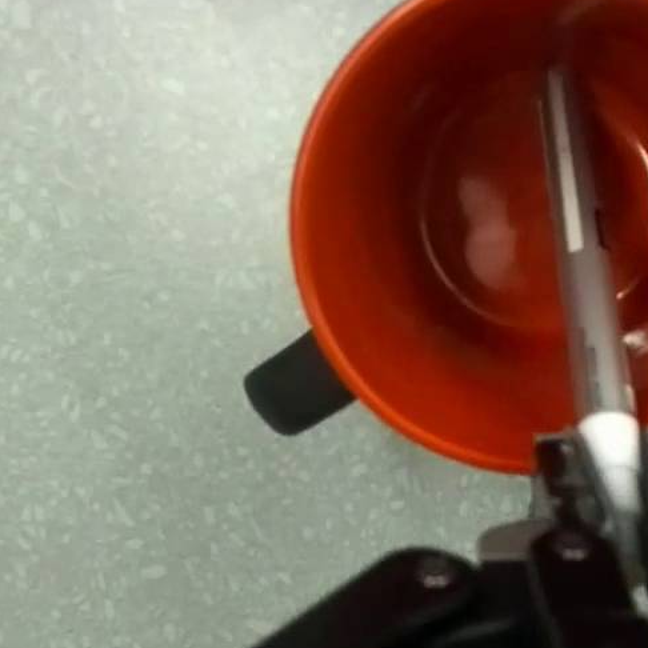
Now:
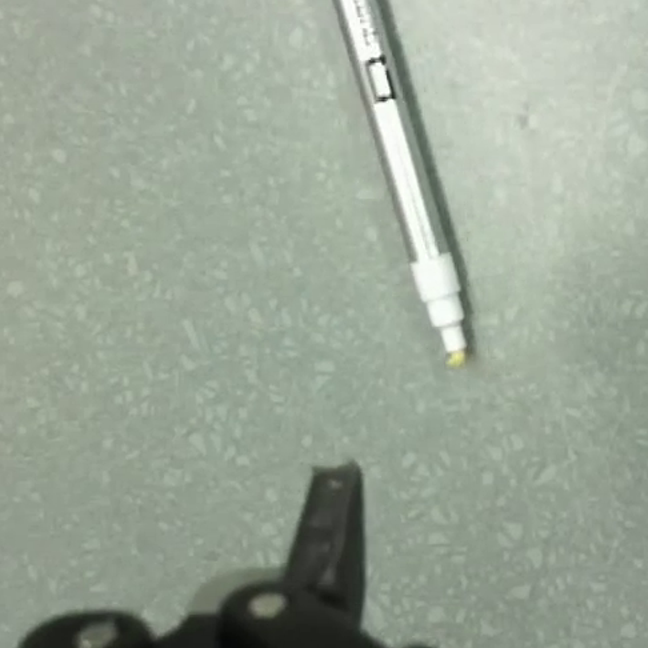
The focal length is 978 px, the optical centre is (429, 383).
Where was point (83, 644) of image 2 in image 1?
on the gripper
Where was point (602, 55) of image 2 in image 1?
out of view
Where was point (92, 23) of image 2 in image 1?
out of view
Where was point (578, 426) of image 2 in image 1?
out of view
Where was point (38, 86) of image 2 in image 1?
out of view
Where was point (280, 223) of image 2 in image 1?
out of view
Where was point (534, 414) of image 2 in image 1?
out of view
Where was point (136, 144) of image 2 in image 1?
out of view
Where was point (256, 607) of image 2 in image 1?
on the gripper
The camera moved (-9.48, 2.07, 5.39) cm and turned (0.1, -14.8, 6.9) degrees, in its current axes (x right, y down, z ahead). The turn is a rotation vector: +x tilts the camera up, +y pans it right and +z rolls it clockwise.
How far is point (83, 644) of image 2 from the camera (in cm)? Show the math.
Match in image 1: it moves with the camera, so can't triangulate
Depth by eye: about 10.5 cm
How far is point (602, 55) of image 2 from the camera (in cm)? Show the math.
Match in image 1: out of view, so can't triangulate
Depth by eye: about 23.1 cm
